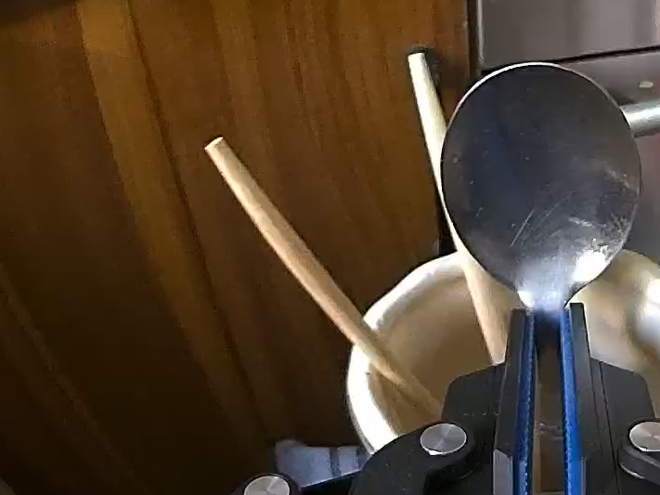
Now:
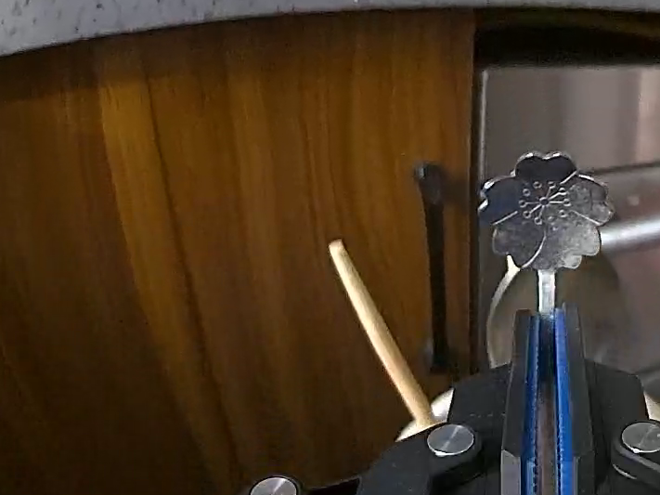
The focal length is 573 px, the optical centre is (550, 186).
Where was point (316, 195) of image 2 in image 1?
[306, 88]
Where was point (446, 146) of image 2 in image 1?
[440, 29]
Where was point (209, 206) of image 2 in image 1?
[196, 110]
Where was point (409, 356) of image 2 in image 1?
[416, 257]
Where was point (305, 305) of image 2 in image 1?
[303, 207]
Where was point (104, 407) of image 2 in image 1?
[107, 336]
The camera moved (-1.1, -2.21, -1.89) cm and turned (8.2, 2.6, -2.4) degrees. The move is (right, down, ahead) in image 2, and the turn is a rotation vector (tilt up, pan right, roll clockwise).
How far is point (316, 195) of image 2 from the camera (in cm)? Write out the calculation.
Same point in image 1: (306, 88)
Lens distortion: too large to triangulate
Depth ~ 30.4 cm
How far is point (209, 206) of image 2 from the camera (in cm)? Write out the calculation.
Same point in image 1: (196, 110)
Lens distortion: too large to triangulate
Depth ~ 27.3 cm
